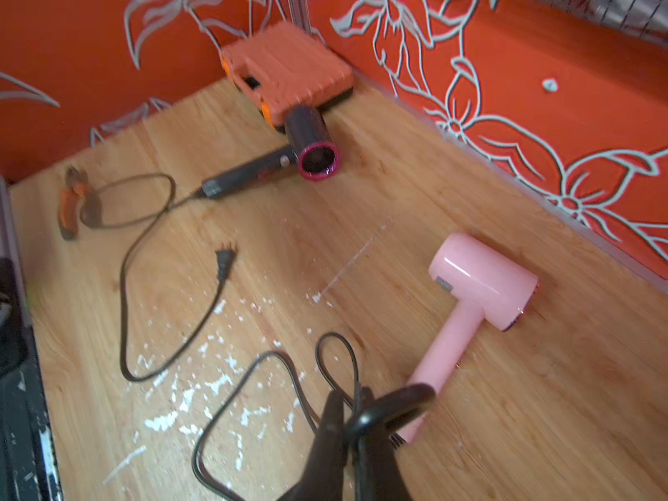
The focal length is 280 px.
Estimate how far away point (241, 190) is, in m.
0.508
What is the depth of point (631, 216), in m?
0.389
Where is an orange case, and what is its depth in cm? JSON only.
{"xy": [280, 65], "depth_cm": 58.2}
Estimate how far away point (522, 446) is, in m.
0.307
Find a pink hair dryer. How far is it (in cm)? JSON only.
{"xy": [491, 286], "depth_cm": 32.7}
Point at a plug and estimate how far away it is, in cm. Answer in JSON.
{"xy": [227, 254], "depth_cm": 43.1}
